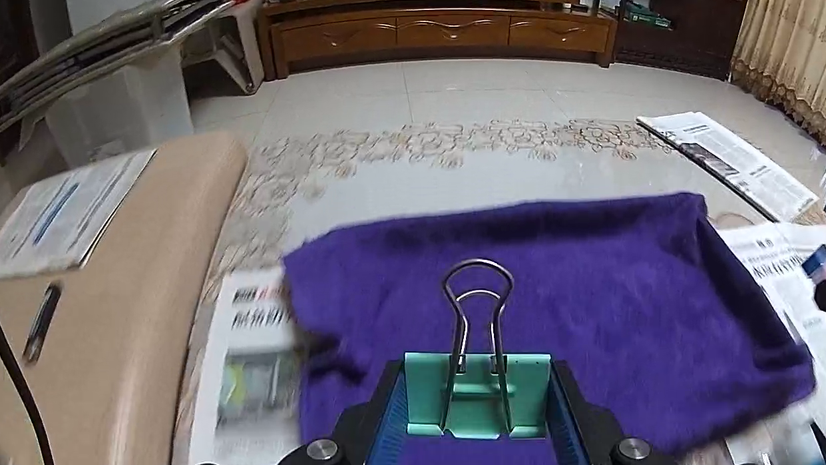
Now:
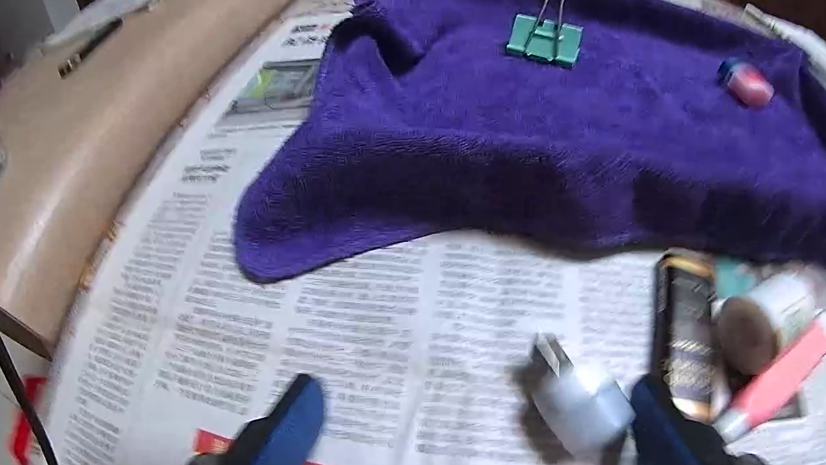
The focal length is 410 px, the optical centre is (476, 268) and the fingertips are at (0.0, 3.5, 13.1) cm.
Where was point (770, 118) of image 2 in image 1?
[672, 298]
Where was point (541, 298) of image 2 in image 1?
out of view
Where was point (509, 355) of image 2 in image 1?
out of view
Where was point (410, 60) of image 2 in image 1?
[366, 369]
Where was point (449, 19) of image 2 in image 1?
[381, 288]
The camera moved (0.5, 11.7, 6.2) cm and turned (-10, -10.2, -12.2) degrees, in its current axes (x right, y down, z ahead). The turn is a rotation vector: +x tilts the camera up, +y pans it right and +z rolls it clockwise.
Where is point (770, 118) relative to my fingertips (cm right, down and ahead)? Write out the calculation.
In image 1: (672, 298)
Lens distortion: too large to triangulate
Depth ≈ 21.7 cm
Right of the camera ≈ 20.5 cm
Down from the camera ≈ -10.5 cm
Offset = (right, down, depth) - fingertips = (20.5, -10.5, 21.7) - (0.0, 3.5, 13.1) = (20.5, -14.0, 8.6) cm
Is that point where the fingertips would close? no
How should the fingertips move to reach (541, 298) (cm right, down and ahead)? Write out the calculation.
In image 1: out of view, so can't triangulate
Depth ≈ 13.9 cm
Right of the camera = (x - centre x) * depth / focal length = (541 - 476) * 13.9 / 410 = 2.2 cm
Down from the camera = (y - centre y) * depth / focal length = (298 - 268) * 13.9 / 410 = 1.0 cm
Offset = (right, down, depth) - fingertips = (2.2, 1.0, 13.9) - (0.0, 3.5, 13.1) = (2.2, -2.5, 0.8) cm
Is that point where the fingertips would close? no
